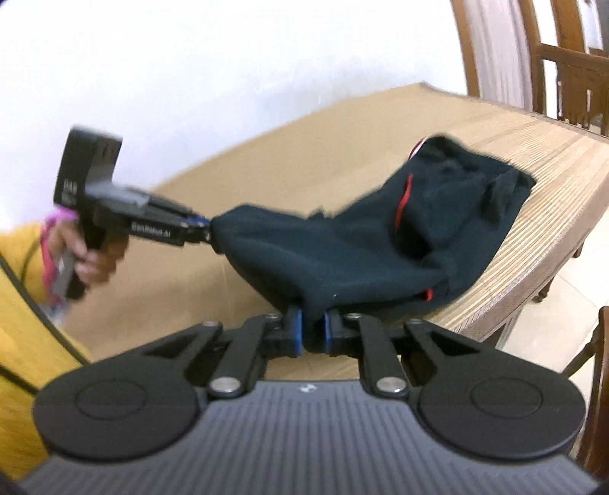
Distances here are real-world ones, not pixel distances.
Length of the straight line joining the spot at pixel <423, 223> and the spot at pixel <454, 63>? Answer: About 1.270 m.
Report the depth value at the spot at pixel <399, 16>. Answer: About 0.841 m.
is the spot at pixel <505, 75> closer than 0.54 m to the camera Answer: No.
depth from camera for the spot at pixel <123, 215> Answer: About 0.193 m.
